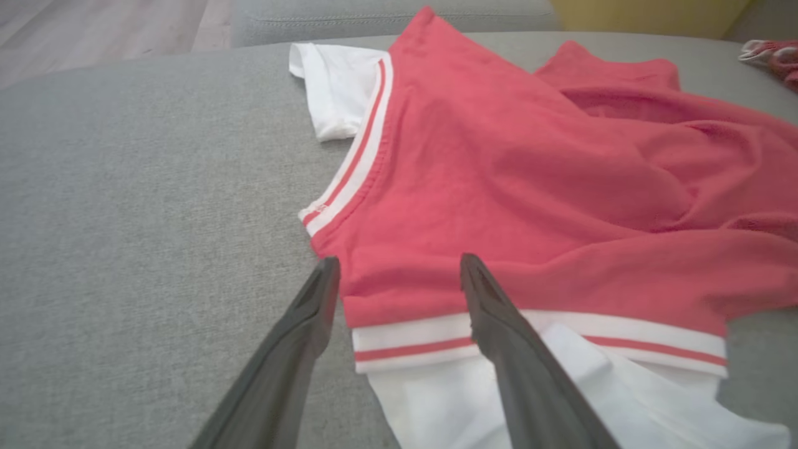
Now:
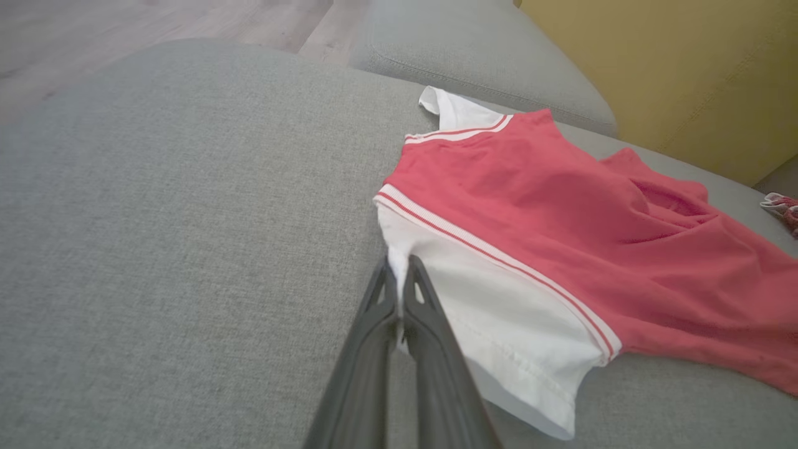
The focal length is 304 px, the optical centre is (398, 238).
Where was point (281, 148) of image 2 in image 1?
[96, 211]
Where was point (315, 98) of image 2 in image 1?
[146, 115]
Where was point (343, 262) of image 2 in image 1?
[193, 361]
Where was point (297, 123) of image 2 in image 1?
[119, 163]
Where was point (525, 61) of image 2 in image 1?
out of view
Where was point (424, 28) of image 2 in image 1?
out of view
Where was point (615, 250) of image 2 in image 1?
[572, 201]
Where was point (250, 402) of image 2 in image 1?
out of view
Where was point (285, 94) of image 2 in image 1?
[105, 125]
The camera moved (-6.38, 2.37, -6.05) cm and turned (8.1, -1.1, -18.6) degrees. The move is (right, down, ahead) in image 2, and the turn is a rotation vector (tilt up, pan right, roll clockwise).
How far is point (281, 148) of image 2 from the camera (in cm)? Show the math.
Same point in image 1: (96, 211)
Lens distortion: too large to triangulate
Estimated depth ≈ 22.5 cm
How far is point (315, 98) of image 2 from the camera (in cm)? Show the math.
Same point in image 1: (146, 115)
Lens distortion: too large to triangulate
Estimated depth ≈ 28.5 cm
